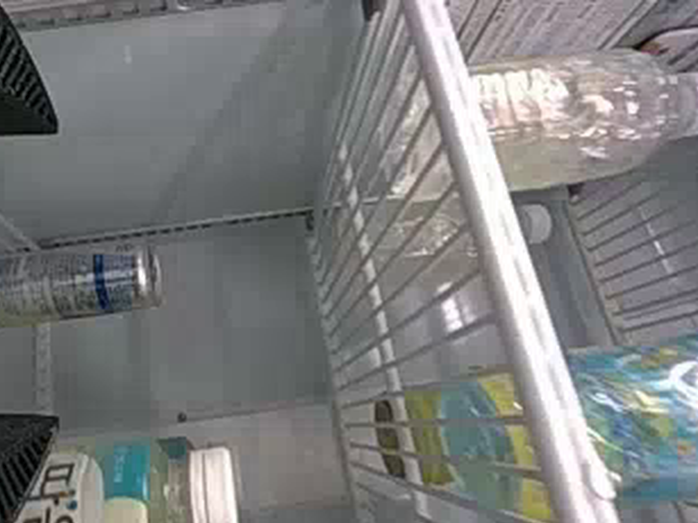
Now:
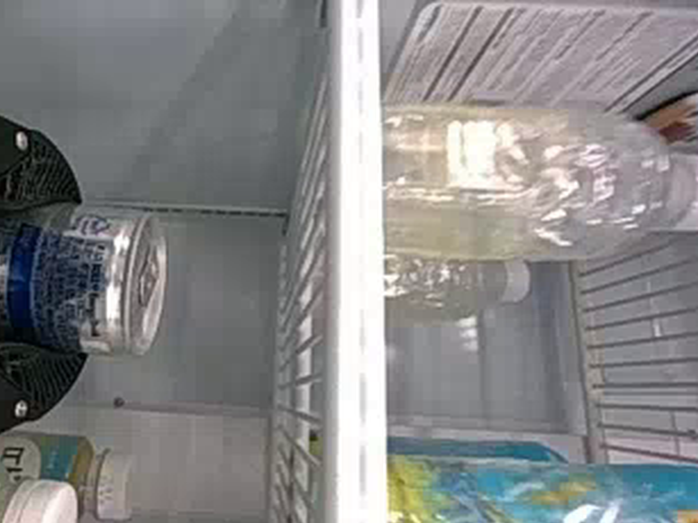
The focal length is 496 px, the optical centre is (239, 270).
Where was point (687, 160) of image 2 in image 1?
[685, 76]
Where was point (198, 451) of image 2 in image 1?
[271, 446]
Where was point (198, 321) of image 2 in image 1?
[243, 326]
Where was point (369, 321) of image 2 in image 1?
[507, 219]
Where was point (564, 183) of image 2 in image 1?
[601, 105]
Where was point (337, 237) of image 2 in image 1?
[463, 159]
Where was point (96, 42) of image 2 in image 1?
[157, 67]
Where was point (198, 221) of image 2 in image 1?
[224, 233]
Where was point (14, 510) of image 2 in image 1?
[197, 473]
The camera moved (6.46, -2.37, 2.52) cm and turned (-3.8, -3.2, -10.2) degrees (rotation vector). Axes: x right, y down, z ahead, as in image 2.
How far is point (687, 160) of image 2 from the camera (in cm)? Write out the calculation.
In image 1: (685, 76)
Lens distortion: small
Corrected for the turn = (685, 76) rotated by (3.8, 3.2, 10.2) degrees = (783, 117)
Disparity in x = 783 − 687 = 96 px
Pixels from centre = 783 − 239 = 544 px
Depth = (focal length × move right − pixels from centre × move ahead) / disparity = (496 × 6.46 − 544 × 2.52) / 96 = (3204.16 − 1370.88) / 96 = 1833.28 / 96 = 19.1 cm
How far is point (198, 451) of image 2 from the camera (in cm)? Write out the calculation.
In image 1: (271, 446)
Lens distortion: small
Corrected for the turn = (271, 446) rotated by (3.8, 3.2, 10.2) degrees = (270, 416)
Disparity in x = 270 − 198 = 72 px
Pixels from centre = 270 − 239 = 31 px
Depth = (focal length × move right − pixels from centre × move ahead) / disparity = (496 × 6.46 − 31 × 2.52) / 72 = (3204.16 − 78.12) / 72 = 3126.04 / 72 = 43.4 cm
